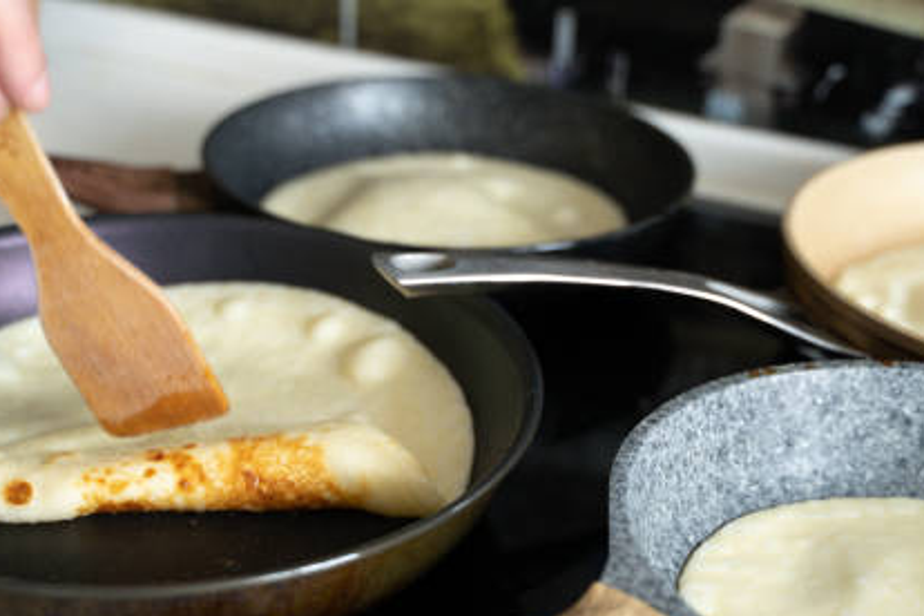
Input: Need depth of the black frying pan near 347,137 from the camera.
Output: About 92.6 cm
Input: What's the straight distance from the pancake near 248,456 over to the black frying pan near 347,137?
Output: About 32.2 cm
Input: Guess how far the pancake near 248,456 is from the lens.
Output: About 64.0 cm
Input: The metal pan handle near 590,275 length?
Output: About 17.7 cm
